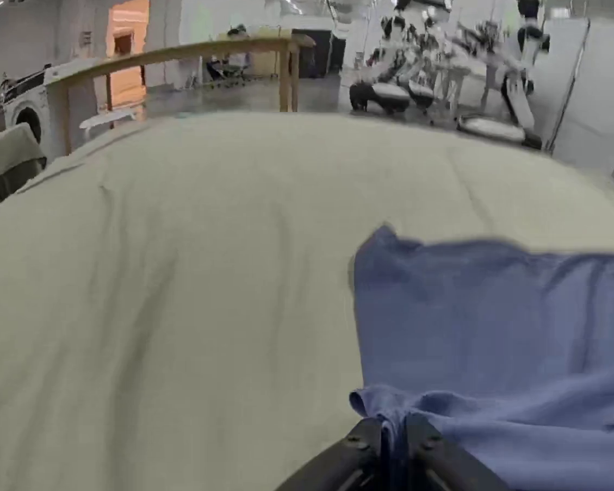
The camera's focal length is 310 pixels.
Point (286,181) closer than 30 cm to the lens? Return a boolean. false
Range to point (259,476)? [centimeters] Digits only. 12
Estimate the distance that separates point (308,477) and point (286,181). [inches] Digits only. 15
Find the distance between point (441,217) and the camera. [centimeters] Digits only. 34
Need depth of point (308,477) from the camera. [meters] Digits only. 0.07
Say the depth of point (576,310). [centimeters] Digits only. 19
